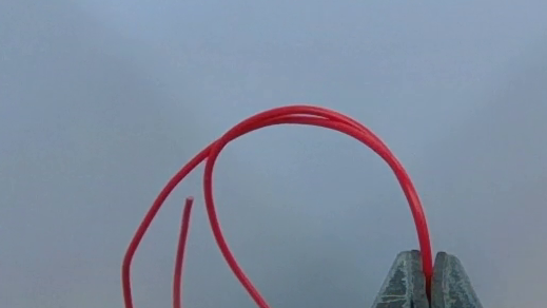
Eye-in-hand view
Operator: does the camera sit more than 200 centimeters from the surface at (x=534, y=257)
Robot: no
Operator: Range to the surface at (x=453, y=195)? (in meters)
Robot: It's about 0.673 meters away.
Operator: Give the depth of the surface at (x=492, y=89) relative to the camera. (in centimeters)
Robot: Around 60.7 centimeters.
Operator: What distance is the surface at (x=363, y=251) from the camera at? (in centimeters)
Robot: About 70.2 centimeters from the camera.
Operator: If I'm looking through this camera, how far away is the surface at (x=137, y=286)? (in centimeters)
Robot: 69.6 centimeters from the camera.
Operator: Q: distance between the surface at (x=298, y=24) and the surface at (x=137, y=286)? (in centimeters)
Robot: I get 30.5 centimeters.
